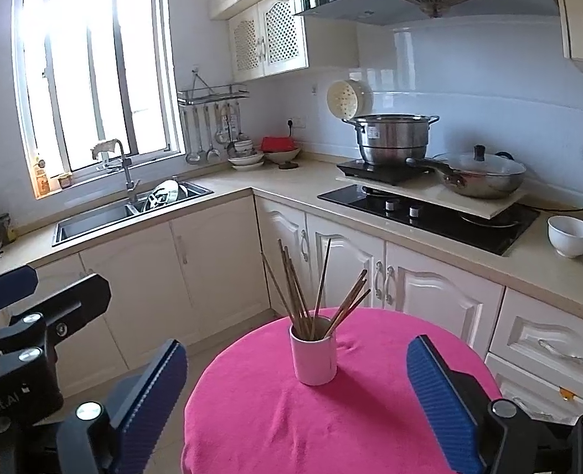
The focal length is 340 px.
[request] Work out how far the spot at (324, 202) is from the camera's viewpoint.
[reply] 1.28 meters.
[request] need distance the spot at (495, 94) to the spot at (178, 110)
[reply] 1.64 meters or so.
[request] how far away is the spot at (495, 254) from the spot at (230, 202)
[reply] About 1.15 meters apart.
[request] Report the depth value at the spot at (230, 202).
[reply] Somewhere near 1.57 meters.
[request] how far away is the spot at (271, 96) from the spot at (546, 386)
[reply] approx 2.12 meters
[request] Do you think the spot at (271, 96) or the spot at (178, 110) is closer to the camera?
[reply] The spot at (178, 110), I think.
